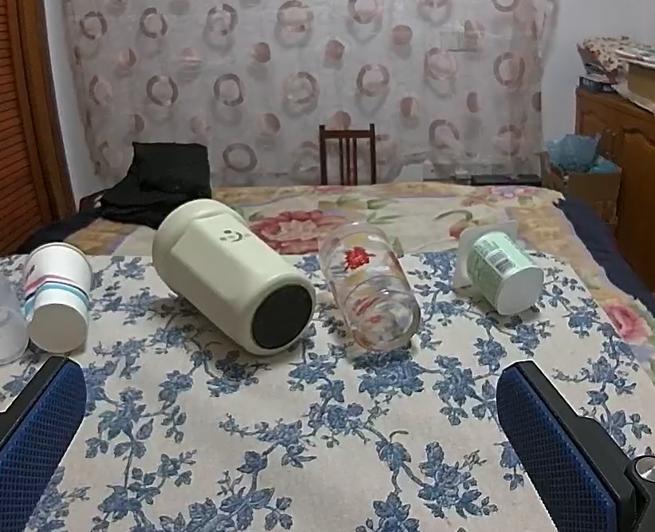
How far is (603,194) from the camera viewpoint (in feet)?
5.543

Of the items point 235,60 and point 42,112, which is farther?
point 235,60

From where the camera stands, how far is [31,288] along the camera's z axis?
36.9 centimetres

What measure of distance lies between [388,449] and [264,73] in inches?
79.88

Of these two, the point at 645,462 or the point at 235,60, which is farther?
the point at 235,60

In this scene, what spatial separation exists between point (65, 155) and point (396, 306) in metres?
2.049

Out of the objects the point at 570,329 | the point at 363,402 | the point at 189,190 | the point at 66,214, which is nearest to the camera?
the point at 363,402

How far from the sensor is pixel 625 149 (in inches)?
64.45

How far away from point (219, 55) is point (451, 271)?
189.4cm

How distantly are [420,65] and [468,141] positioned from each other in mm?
407

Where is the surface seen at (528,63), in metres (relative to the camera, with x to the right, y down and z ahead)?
(0.911, -0.875, 1.921)

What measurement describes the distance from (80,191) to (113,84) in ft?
1.845

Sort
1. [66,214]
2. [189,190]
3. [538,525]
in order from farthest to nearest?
[66,214] > [189,190] > [538,525]

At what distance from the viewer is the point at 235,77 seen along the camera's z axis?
205.0cm

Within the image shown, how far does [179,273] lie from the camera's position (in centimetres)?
38.3

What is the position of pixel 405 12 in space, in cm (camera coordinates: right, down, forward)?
(35.3, -107.9, 189.4)

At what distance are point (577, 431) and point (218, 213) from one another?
36.6 cm

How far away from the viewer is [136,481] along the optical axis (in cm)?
25.5

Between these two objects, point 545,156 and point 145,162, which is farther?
point 545,156

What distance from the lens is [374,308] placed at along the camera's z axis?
0.355 meters

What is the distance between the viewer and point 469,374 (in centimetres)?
33.4

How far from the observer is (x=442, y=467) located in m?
0.262

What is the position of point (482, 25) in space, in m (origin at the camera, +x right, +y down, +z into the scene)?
(0.692, -1.023, 1.878)
